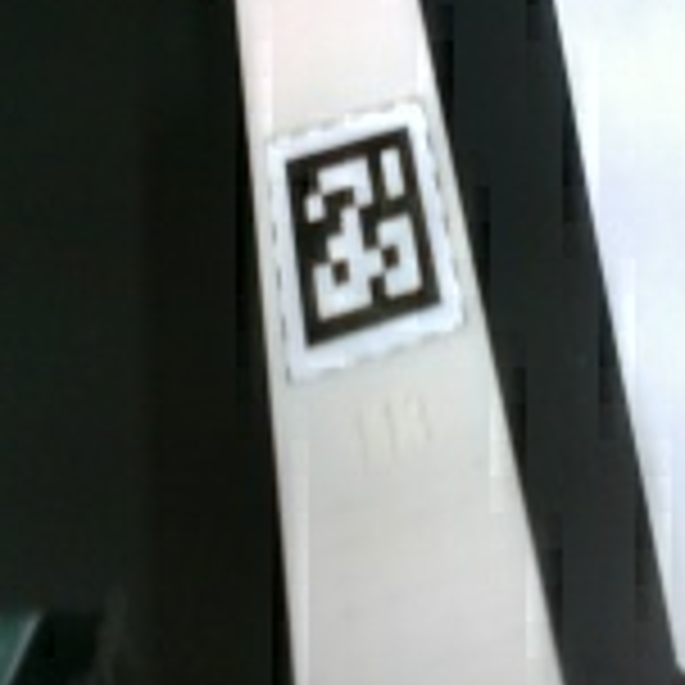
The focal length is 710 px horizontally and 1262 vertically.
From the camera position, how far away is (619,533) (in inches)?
4.75

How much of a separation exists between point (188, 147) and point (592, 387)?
0.086m

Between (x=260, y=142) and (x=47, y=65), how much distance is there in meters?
0.074

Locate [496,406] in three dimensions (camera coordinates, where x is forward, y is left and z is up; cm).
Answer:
(9.3, -2.0, -0.5)

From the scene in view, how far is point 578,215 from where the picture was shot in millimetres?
142

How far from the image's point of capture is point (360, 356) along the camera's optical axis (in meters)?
0.097

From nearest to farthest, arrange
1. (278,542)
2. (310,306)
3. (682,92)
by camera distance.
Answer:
1. (310,306)
2. (278,542)
3. (682,92)

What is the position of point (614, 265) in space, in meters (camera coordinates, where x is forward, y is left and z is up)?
(0.138, -0.054, 0.009)

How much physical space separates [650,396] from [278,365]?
0.238 feet

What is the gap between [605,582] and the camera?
0.118 meters

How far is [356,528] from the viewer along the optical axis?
0.291 ft

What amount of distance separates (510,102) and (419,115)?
49 millimetres

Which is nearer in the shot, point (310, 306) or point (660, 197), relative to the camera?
point (310, 306)

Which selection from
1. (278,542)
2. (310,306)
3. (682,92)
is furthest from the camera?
(682,92)

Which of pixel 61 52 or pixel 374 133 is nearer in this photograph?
pixel 374 133

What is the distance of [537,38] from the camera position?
0.519 feet

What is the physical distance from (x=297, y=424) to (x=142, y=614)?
42mm

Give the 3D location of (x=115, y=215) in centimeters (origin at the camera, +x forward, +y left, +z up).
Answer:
(14.7, 4.5, 1.4)

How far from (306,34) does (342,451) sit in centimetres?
4.5

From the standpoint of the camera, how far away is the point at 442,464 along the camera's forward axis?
9.1 cm

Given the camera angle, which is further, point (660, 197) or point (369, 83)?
point (660, 197)

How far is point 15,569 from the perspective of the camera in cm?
12.4

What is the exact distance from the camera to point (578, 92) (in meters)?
0.153
